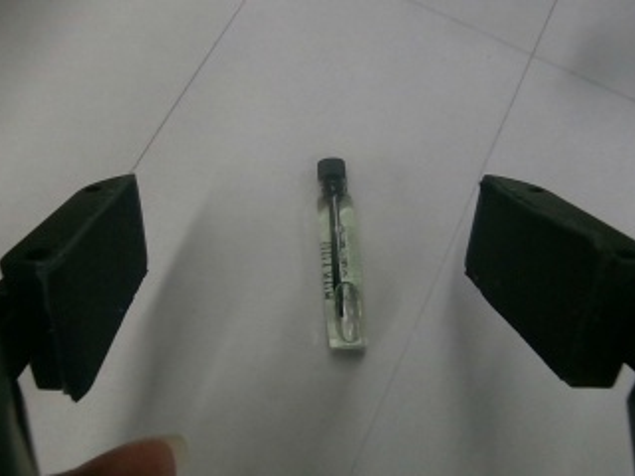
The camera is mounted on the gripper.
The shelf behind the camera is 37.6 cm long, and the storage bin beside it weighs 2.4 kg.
distance from camera to the surface at (98,254)? Give it in centimetres. Format: JSON
Answer:
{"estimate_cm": 7.6}
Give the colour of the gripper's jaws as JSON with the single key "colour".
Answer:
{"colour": "black"}
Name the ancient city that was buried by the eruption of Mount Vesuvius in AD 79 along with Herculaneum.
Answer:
Pompeii
How far away from the viewer does the black cap @ (332,169) sit? Give it in centimetres. Format: JSON
Answer:
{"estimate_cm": 12.1}
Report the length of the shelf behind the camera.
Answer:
37.6 cm
Which sits further from the lens, the surface at (501,443) or the white table @ (457,90)? Format: JSON
Answer:
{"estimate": "white table @ (457,90)"}
I'd like the distance from the camera to the surface at (229,183). Give it in centimetres. Format: JSON
Answer:
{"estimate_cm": 12.2}
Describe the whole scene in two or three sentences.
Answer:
A slim, clear vial with a dark cap and printed lettering lies on a pale surface crossed by thin lines. Two dark gripper jaws reach in from the left and right sides, and part of a fingertip shows at the bottom edge.
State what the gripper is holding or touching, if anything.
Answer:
The gripper isn't holding anything; its jaws are open.
